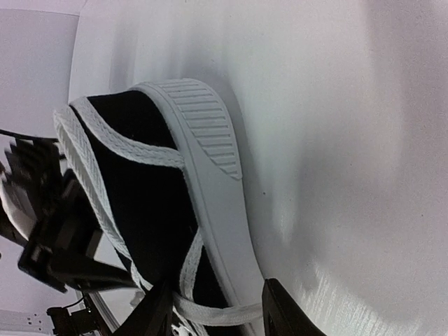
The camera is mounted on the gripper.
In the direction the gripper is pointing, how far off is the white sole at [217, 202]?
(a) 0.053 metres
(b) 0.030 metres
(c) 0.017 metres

(b) 0.030 metres

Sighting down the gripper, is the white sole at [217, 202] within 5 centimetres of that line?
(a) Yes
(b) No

(a) Yes

